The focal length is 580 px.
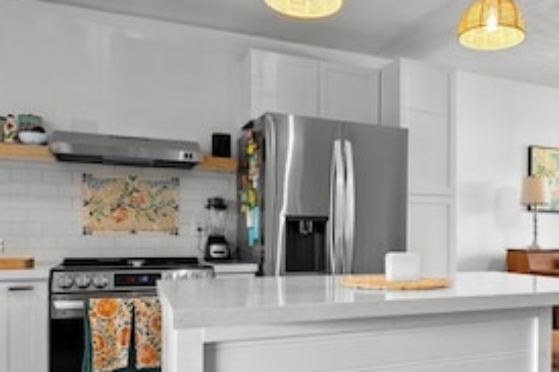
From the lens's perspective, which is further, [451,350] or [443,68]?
[443,68]

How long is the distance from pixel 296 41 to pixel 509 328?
9.92 feet

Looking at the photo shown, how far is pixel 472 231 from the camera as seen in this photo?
4763mm

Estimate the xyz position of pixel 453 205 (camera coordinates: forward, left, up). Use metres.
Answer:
(3.98, -1.26, -0.14)

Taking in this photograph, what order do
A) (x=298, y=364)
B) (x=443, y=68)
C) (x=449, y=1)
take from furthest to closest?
1. (x=443, y=68)
2. (x=449, y=1)
3. (x=298, y=364)

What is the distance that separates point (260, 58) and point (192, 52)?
17.7 inches

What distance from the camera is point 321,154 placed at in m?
3.50

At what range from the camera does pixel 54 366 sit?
2.94 meters

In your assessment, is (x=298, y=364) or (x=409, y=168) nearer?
(x=298, y=364)

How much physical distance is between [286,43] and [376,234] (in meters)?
1.56

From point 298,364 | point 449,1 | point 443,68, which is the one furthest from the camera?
point 443,68

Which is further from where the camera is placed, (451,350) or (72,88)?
(72,88)

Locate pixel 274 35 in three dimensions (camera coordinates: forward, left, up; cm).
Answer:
(417, -1, 101)

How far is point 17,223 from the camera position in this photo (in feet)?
11.9

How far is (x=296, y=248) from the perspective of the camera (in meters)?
3.47

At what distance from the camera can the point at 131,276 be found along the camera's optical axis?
118 inches

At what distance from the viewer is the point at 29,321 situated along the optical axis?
117 inches

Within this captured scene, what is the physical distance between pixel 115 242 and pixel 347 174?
146 cm

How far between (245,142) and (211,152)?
0.36 meters

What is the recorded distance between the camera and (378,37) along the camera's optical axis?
4087mm

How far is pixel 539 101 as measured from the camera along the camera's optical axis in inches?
201

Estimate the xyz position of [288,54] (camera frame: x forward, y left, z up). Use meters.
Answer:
(4.24, -0.11, 0.90)

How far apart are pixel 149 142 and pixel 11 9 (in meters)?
1.10
